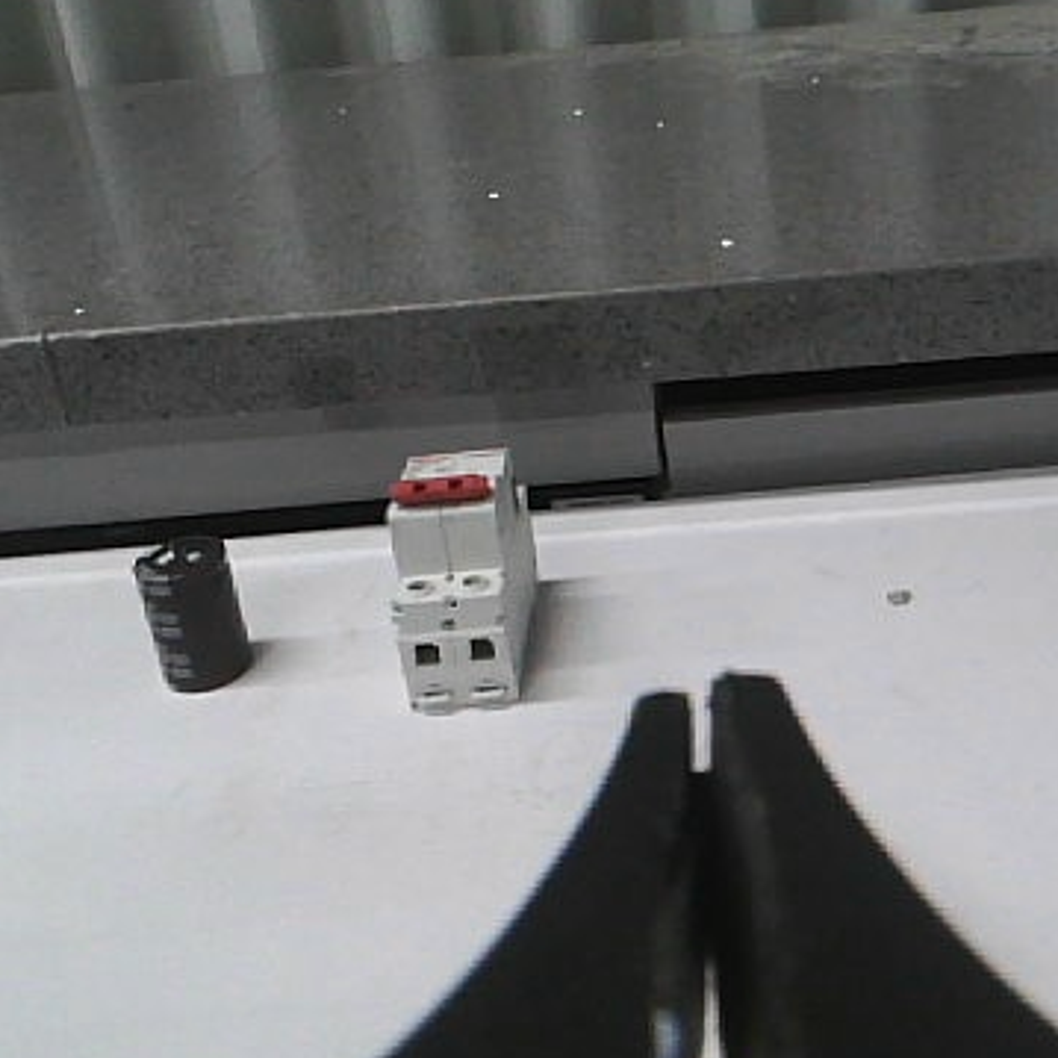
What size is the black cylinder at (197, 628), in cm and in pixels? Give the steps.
Actual size ≈ 5.2 cm
Edges: (173, 539), (213, 687)
Apparent size = √((213 − 173)² + (687 − 539)²) = 153 px
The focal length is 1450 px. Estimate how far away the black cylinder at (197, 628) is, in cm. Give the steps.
Depth = focal length × actual size / apparent size = 1450 × 5.2 / 153 = 49.3 cm
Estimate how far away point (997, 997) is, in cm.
7.2
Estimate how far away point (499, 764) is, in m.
0.447
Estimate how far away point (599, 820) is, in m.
0.091
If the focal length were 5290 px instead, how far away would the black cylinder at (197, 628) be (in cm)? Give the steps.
Depth = focal length × actual size / apparent size = 5290 × 5.2 / 153 = 179.8 cm
